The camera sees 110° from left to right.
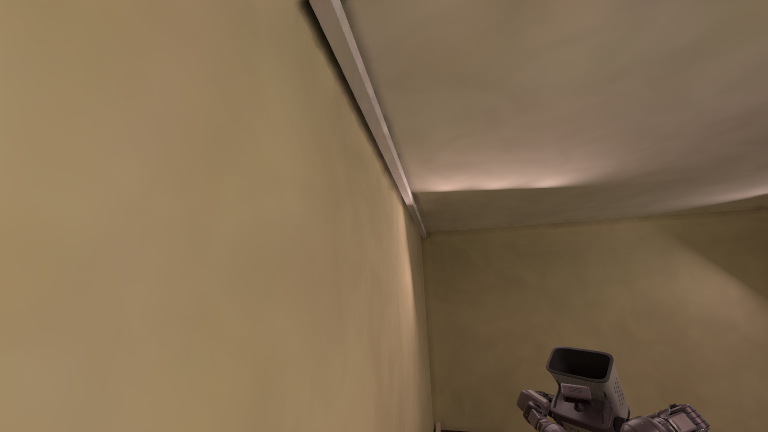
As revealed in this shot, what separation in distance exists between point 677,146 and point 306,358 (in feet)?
8.37

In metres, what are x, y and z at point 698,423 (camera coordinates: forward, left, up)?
(1.102, -1.272, -0.839)

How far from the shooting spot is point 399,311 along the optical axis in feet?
6.12

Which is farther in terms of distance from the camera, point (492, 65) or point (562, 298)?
point (562, 298)

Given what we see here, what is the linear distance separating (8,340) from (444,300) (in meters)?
4.16

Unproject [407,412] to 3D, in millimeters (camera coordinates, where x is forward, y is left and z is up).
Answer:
(1838, -159, -1326)

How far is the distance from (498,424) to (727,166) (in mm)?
3586

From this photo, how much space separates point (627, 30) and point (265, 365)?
4.896 ft

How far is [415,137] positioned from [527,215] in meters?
2.52

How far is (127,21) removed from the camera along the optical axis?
30.9 centimetres

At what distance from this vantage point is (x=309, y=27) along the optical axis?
799 mm

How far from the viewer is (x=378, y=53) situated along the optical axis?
3.364ft

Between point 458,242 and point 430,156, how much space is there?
8.610 feet

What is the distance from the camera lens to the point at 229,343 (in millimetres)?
412

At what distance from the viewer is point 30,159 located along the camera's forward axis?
0.23 metres

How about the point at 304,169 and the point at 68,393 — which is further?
the point at 304,169

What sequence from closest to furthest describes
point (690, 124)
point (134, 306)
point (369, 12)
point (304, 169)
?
point (134, 306)
point (304, 169)
point (369, 12)
point (690, 124)

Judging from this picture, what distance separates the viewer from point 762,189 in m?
2.73

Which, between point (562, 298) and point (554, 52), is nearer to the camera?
point (554, 52)

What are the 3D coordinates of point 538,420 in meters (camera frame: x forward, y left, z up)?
(1.383, -0.784, -1.038)

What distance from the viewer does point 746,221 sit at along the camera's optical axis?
3.48m

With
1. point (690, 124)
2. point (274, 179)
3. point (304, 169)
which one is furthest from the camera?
point (690, 124)

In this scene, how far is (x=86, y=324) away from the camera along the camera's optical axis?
0.25 metres
